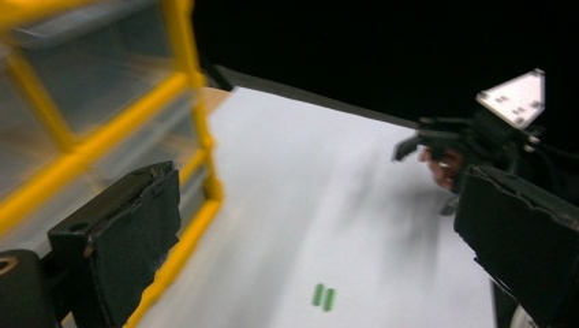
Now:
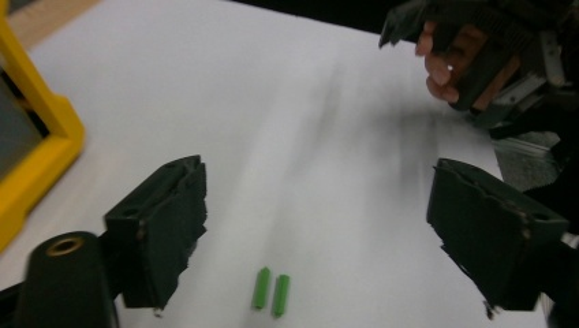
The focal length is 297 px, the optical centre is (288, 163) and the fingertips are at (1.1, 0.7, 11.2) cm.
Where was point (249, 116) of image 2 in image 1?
[314, 189]
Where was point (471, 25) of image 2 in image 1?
[451, 149]
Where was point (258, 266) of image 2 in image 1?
[316, 282]
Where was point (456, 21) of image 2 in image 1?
[441, 146]
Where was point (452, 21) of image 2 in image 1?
[438, 146]
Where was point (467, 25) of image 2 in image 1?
[448, 148]
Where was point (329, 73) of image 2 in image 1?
[367, 159]
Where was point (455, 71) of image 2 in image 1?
[450, 168]
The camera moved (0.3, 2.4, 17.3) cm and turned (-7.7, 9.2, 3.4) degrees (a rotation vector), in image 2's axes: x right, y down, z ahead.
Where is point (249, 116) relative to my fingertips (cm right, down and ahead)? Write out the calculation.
Same point in image 1: (314, 189)
Lens distortion: small
Without the rotation = (314, 189) rotated by (7.7, -9.2, -3.4) degrees = (266, 149)
Disparity in y = 149 - 116 = 33 px
Pixels from centre = 149 - 163 = -14 px
Depth = (focal length * move down - pixels from centre * move ahead) / disparity = (297 * 2.4 - (-14) * 17.3) / 33 = (712.8 - (-242.2)) / 33 = 955 / 33 = 28.9 cm
Right of the camera = (x - centre x) * depth / focal length = (249 - 288) * 28.9 / 297 = -3.8 cm
Down from the camera = (y - centre y) * depth / focal length = (116 - 163) * 28.9 / 297 = -4.6 cm
Offset = (right, down, depth) - fingertips = (-3.8, -4.6, 28.9) - (1.1, 0.7, 11.2) = (-4.9, -5.3, 17.7) cm
Between the fingers? no
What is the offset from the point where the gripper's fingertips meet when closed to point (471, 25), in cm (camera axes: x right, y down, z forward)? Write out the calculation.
Same point in image 1: (451, 149)
Lens distortion: small
Without the rotation = (451, 149) rotated by (7.7, -9.2, -3.4) degrees = (393, 103)
Disparity in x = 393 - 471 = -78 px
Pixels from centre = 393 - 288 = 105 px
Depth = (focal length * move right - pixels from centre * move ahead) / disparity = (297 * 0.3 - 105 * 17.3) / (-78) = (89.1 - 1816.5) / (-78) = -1727.4 / (-78) = 22.1 cm
Right of the camera ~ 13.8 cm
Down from the camera ~ -10.5 cm
Offset = (right, down, depth) - fingertips = (13.8, -10.5, 22.1) - (1.1, 0.7, 11.2) = (12.7, -11.2, 10.9) cm
Between the fingers? no
